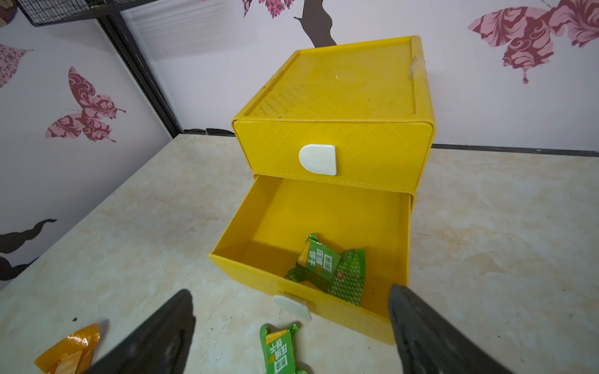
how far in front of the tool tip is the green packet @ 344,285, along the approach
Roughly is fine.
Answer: ~85 mm.
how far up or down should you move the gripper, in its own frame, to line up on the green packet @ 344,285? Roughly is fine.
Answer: Down: 97 mm.
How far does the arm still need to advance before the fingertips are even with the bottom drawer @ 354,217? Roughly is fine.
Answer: ~167 mm.
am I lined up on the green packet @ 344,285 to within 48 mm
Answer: No.
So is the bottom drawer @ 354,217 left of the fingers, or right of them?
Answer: Right.
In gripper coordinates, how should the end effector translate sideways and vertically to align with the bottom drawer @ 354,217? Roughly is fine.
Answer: Right: 81 mm, down: 78 mm.
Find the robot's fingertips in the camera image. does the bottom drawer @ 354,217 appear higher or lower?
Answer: Higher.
